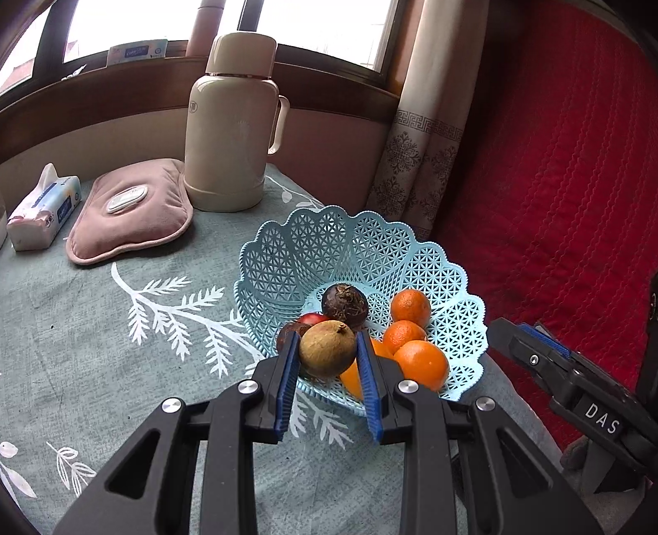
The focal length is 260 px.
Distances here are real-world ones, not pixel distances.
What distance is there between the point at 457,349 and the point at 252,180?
321mm

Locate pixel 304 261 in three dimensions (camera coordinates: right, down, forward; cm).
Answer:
(-2.4, -0.6, 25.6)

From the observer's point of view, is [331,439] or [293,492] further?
[331,439]

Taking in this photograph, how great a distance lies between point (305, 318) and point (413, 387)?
12.7 cm

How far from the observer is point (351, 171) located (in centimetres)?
82.4

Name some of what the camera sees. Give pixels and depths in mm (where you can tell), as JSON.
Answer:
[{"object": "light blue lattice basket", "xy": [330, 230], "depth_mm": 274}, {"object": "tissue pack", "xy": [41, 209]}, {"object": "cream thermos", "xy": [230, 125], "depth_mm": 263}, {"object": "round brown fruit", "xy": [328, 350], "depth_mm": 109}]

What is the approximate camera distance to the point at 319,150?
697 mm

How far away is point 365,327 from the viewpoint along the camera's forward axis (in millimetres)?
229

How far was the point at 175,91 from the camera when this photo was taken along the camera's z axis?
0.356 metres

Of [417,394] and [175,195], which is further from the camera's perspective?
[175,195]

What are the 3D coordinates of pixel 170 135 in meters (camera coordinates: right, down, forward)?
(-0.327, -0.275, 0.409)

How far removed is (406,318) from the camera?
8.54 inches

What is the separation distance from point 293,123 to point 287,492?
70.0cm

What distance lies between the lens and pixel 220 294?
219 mm

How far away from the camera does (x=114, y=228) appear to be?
20.4 cm

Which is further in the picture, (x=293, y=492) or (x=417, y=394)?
(x=293, y=492)

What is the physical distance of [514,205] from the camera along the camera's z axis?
72.4 centimetres

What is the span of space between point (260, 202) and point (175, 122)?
0.972ft
